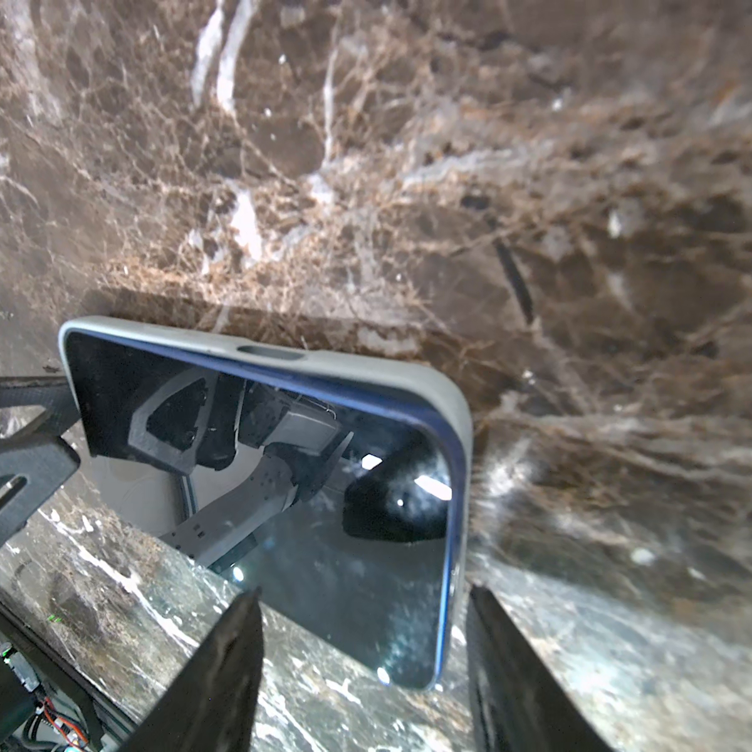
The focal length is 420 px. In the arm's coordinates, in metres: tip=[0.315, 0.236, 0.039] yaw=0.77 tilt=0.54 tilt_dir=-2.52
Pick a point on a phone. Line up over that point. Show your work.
Phone: pixel (286, 460)
Where the gripper would land: (387, 568)
Offset right in the picture ≈ -0.029 m
Offset up in the picture ≈ 0.020 m
Picture right, in the arm's axes = (cos(yaw), sin(yaw)) = (cos(0.77), sin(0.77)) = (0.718, 0.696)
Picture up, in the arm's axes = (-sin(yaw), cos(yaw)) = (-0.696, 0.718)
Move = offset right * picture right + offset up * picture up = -0.029 * (0.718, 0.696) + 0.020 * (-0.696, 0.718) = (-0.035, -0.006) m
New position = tip + move = (0.315, 0.236) + (-0.035, -0.006) = (0.280, 0.230) m
Length of the move = sqrt((-0.035)^2 + (-0.006)^2) = 0.036 m
Already lined up (within 0.02 m)? 0.036 >= 0.02, so no
